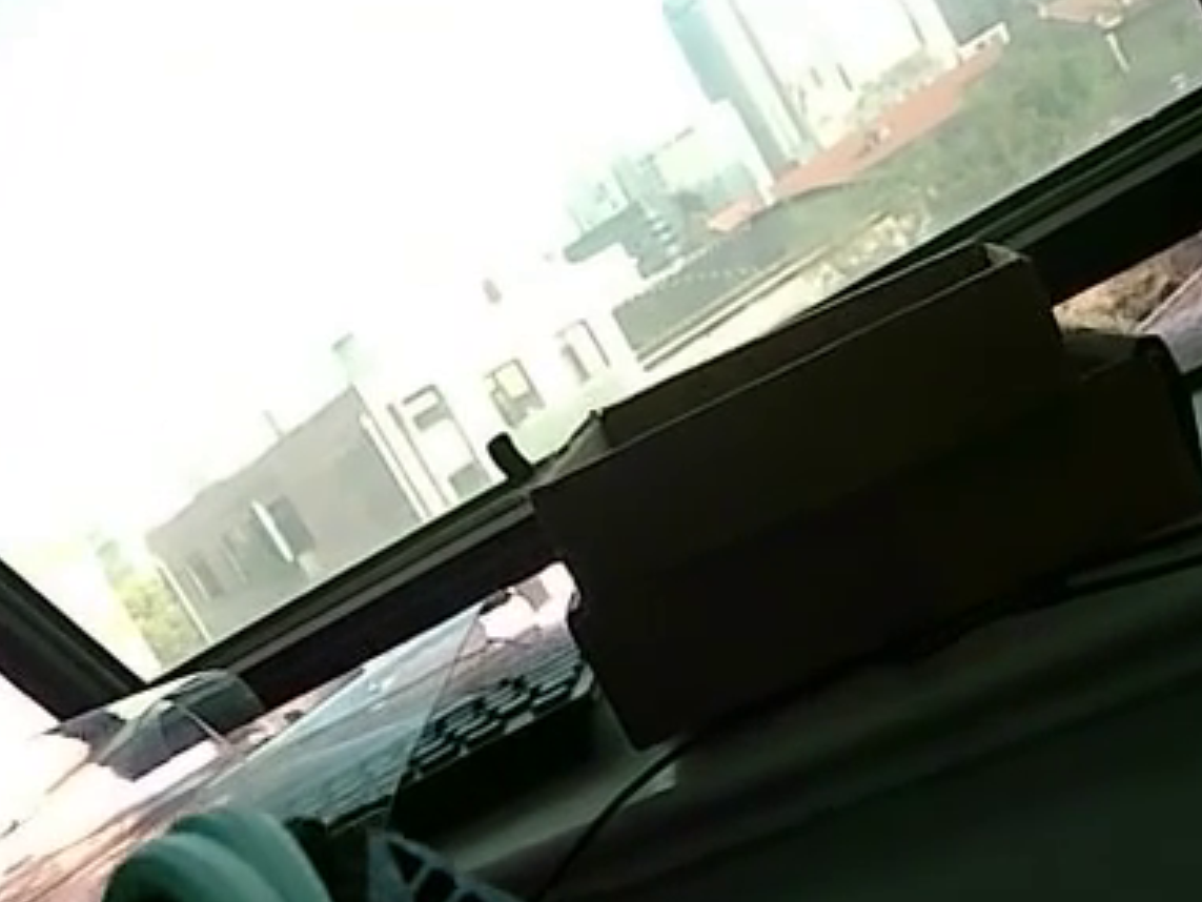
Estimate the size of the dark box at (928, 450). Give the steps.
Physical size ≈ 16.7 cm
Edges: (579, 605), (1161, 347)
Size in the image = √((1161 - 579)² + (605 - 347)²) = 637 px
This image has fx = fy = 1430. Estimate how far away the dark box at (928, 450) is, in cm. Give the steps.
Depth = focal length · physical size / size in the image = 1430 · 16.7 / 637 = 37.5 cm
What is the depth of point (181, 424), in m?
0.89
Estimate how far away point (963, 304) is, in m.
0.38
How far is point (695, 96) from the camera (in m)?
0.73
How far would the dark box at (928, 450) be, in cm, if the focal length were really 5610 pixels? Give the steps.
Depth = focal length · physical size / size in the image = 5610 · 16.7 / 637 = 147.1 cm
